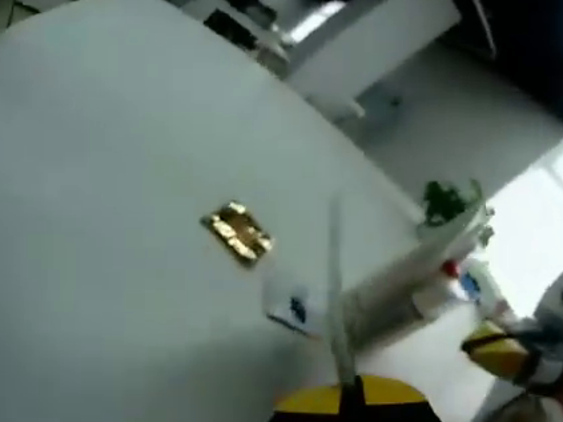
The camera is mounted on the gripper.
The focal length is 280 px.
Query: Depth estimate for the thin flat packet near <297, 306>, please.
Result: The camera is 24.7 cm from the thin flat packet near <297, 306>.
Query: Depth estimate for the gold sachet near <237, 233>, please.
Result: The camera is 26.1 cm from the gold sachet near <237, 233>.
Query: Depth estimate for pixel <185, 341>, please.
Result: The camera is 15.4 cm from pixel <185, 341>.
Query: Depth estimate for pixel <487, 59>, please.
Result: The camera is 245.1 cm from pixel <487, 59>.
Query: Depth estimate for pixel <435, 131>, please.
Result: The camera is 269.1 cm from pixel <435, 131>.
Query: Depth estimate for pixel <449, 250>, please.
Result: The camera is 21.8 cm from pixel <449, 250>.
